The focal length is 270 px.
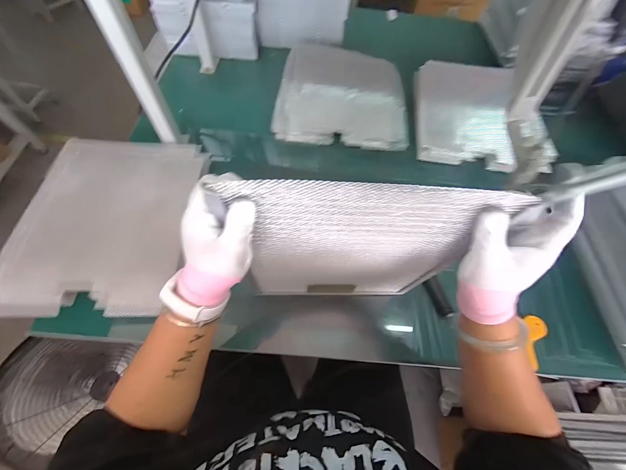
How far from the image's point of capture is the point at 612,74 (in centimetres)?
80.7

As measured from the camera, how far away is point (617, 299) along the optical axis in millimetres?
490

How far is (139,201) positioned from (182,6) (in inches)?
20.91

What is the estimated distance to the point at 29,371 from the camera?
0.694m

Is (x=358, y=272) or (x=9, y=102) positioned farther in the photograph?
(x=9, y=102)

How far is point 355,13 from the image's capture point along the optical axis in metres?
1.034

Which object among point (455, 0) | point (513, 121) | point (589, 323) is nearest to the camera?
point (513, 121)

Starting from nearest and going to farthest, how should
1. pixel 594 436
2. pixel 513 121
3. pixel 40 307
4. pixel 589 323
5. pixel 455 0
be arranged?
pixel 513 121 < pixel 40 307 < pixel 589 323 < pixel 594 436 < pixel 455 0

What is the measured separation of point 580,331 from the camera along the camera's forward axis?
0.564 m

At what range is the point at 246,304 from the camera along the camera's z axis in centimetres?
65.7

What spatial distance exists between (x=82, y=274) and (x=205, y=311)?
0.331m

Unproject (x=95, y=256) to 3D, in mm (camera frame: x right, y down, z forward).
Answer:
(-380, 38, 476)

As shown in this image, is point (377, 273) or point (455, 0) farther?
point (455, 0)

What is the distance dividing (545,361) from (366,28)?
3.971 feet

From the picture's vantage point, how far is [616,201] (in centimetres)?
48.3

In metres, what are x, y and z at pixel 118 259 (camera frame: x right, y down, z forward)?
(-0.350, 0.044, 0.491)

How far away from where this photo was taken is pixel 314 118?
66.5 centimetres

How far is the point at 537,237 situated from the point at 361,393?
1.907 ft

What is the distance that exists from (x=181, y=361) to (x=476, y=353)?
333 mm

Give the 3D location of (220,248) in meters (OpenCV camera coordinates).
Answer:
(-0.085, 0.013, 0.249)

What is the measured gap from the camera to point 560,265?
23.25 inches

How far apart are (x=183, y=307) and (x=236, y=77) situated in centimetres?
80.4
